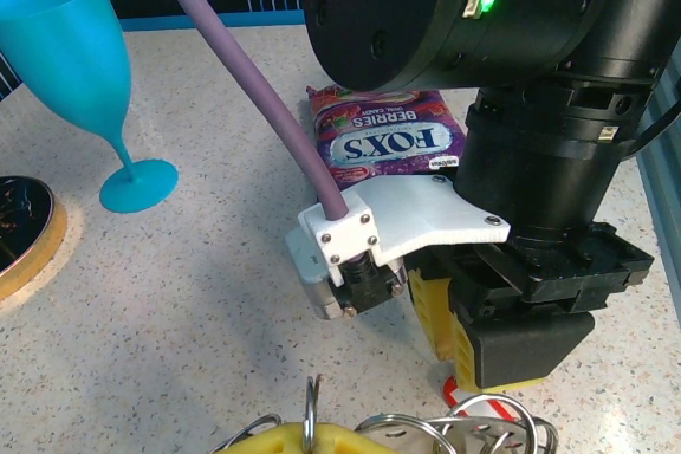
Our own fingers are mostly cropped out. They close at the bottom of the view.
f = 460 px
Measured sideways from the fingers, the position of the blue goblet is 15.9 centimetres to the left.
The lateral move that lines the hand up with the purple packet is 5.0 centimetres to the right.
Looking down the gripper's axis, the fingertips are behind the purple packet by 32.9 centimetres.
